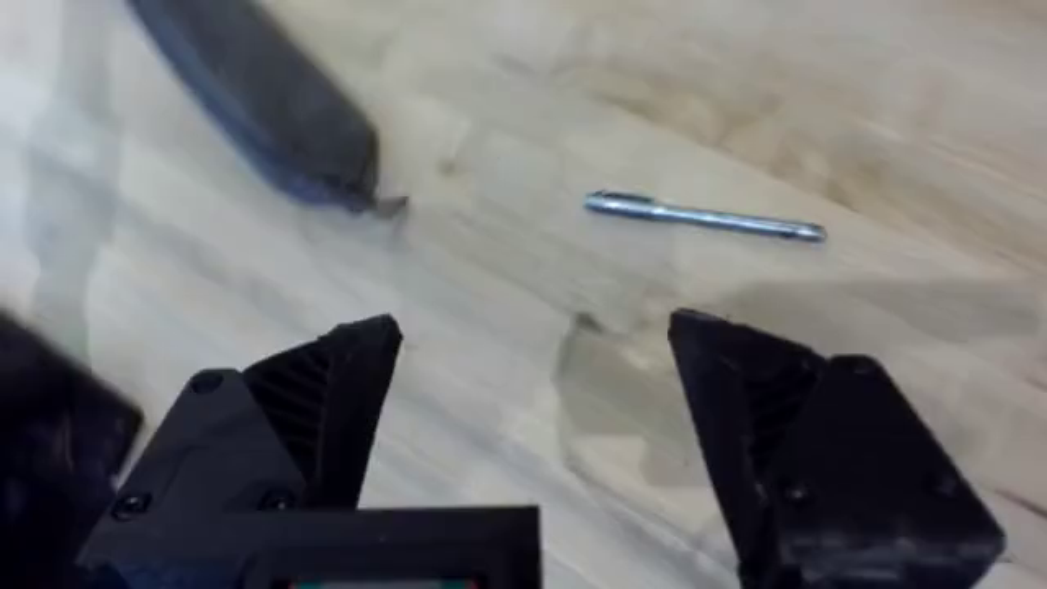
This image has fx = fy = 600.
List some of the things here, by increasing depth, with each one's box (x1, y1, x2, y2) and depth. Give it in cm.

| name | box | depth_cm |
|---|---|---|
| silver metal pin | [584, 190, 828, 242] | 37.6 |
| black plastic object | [128, 0, 380, 211] | 37.8 |
| black plastic object | [0, 314, 141, 589] | 49.5 |

